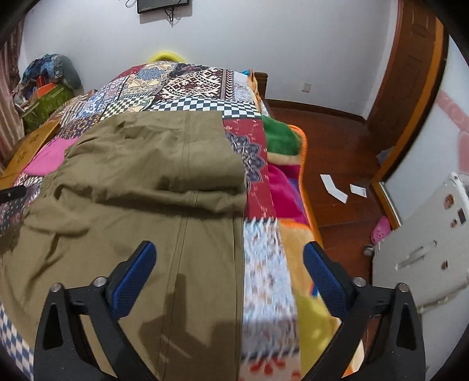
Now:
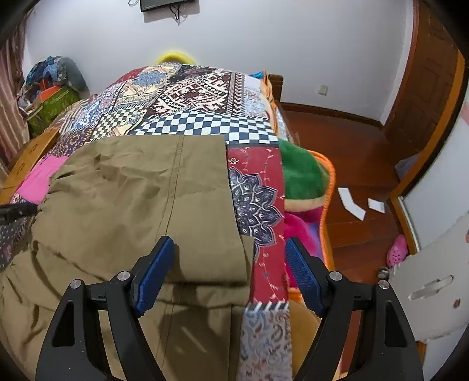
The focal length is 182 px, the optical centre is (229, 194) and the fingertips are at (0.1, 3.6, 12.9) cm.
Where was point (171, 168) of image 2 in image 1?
[184, 127]
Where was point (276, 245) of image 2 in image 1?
[263, 182]
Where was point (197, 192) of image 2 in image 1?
[206, 139]
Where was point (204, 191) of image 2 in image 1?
[211, 139]
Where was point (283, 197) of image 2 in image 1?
[265, 150]
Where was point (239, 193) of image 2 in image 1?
[233, 147]
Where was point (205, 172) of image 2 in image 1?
[209, 130]
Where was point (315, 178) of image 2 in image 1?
[290, 140]
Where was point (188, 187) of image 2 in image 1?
[198, 137]
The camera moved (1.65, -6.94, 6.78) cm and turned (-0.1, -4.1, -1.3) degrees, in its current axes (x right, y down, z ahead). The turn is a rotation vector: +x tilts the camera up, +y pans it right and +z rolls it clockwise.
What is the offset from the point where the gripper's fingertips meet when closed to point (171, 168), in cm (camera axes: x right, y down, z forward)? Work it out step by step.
Match in image 1: (184, 127)
Lens distortion: too large to triangulate
Estimated depth ≈ 19.8 cm
Right of the camera ≈ -6.7 cm
Down from the camera ≈ -2.9 cm
From the fingertips = (right, down, depth) − fingertips = (-6.7, -2.9, 19.8) − (0.1, 3.6, 12.9) = (-6.8, -6.5, 6.9) cm
Is that point where the fingertips would close? no
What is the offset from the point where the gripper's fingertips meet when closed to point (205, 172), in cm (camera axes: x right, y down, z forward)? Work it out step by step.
Match in image 1: (209, 130)
Lens distortion: too large to triangulate
Estimated depth ≈ 20.1 cm
Right of the camera ≈ -2.8 cm
Down from the camera ≈ -2.5 cm
From the fingertips = (right, down, depth) − fingertips = (-2.8, -2.5, 20.1) − (0.1, 3.6, 12.9) = (-2.9, -6.1, 7.2) cm
Is that point where the fingertips would close? no
